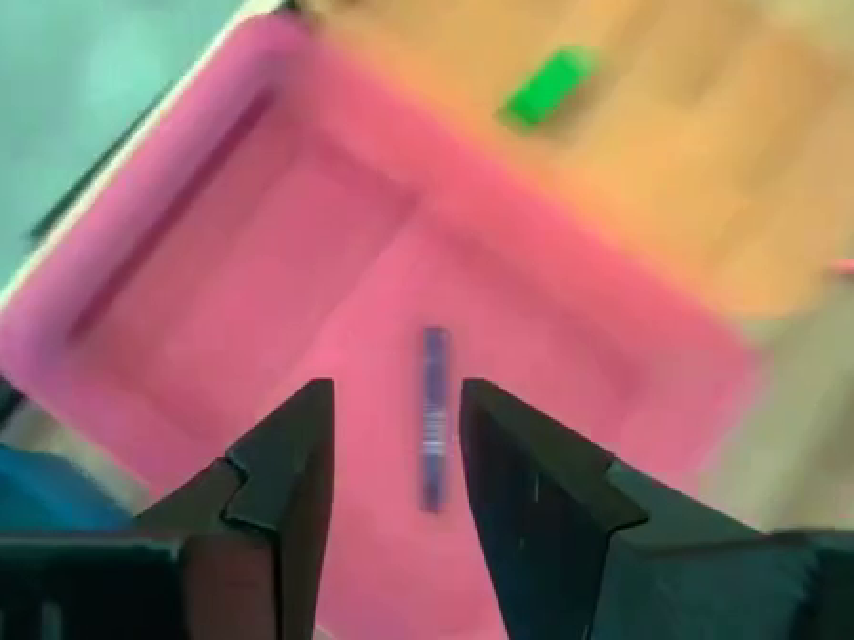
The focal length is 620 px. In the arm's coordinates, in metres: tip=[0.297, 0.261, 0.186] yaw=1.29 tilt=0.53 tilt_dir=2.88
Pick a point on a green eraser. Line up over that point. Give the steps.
Green eraser: at (548, 88)
Spot straight below the gripper: (378, 414)
Gap right in the image ≈ 0.087 m
Gap up in the image ≈ 0.161 m
Image right, in the arm's axes = (cos(yaw), sin(yaw)) = (cos(1.29), sin(1.29)) = (0.277, 0.961)
Image up, in the arm's axes = (-sin(yaw), cos(yaw)) = (-0.961, 0.277)
Move = gap right * image right + gap up * image up = 0.087 * (0.277, 0.961) + 0.161 * (-0.961, 0.277) = (-0.131, 0.128) m
Target = tip + move = (0.297, 0.261) + (-0.131, 0.128) = (0.166, 0.389) m
Length of the move = sqrt((-0.131)^2 + 0.128^2) = 0.183 m
Already lined up (within 0.02 m)? 0.183 >= 0.02, so no
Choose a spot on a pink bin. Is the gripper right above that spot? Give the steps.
Pink bin: at (119, 279)
Spot straight below the gripper: (378, 414)
Gap right in the image ≈ -0.128 m
Gap up in the image ≈ 0.066 m
Image right, in the arm's axes = (cos(yaw), sin(yaw)) = (cos(1.29), sin(1.29)) = (0.277, 0.961)
Image up, in the arm's axes = (-sin(yaw), cos(yaw)) = (-0.961, 0.277)
Move = gap right * image right + gap up * image up = -0.128 * (0.277, 0.961) + 0.066 * (-0.961, 0.277) = (-0.099, -0.105) m
Target = tip + move = (0.297, 0.261) + (-0.099, -0.105) = (0.198, 0.156) m
Length of the move = sqrt((-0.099)^2 + (-0.105)^2) = 0.144 m
Lined up (within 0.02 m)? 0.144 >= 0.02, so no
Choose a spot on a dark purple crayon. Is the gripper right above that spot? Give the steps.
Dark purple crayon: at (433, 439)
Spot straight below the gripper: (378, 414)
Gap right in the image ≈ 0.026 m
Gap up in the image ≈ -0.012 m
Image right, in the arm's axes = (cos(yaw), sin(yaw)) = (cos(1.29), sin(1.29)) = (0.277, 0.961)
Image up, in the arm's axes = (-sin(yaw), cos(yaw)) = (-0.961, 0.277)
Move = gap right * image right + gap up * image up = 0.026 * (0.277, 0.961) + (-0.012) * (-0.961, 0.277) = (0.019, 0.022) m
Target = tip + move = (0.297, 0.261) + (0.019, 0.022) = (0.316, 0.283) m
Length of the move = sqrt(0.019^2 + 0.022^2) = 0.029 m
Lined up (within 0.02 m)? 0.029 >= 0.02, so no
